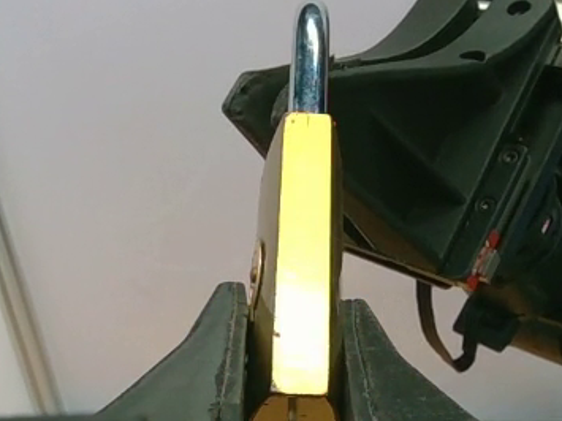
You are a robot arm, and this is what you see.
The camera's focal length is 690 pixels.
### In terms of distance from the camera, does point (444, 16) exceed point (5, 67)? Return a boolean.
False

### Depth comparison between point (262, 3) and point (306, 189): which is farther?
Point (262, 3).

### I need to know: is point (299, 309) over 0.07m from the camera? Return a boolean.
True

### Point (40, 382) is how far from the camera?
Around 0.983m.

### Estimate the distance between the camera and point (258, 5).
Around 0.763m.

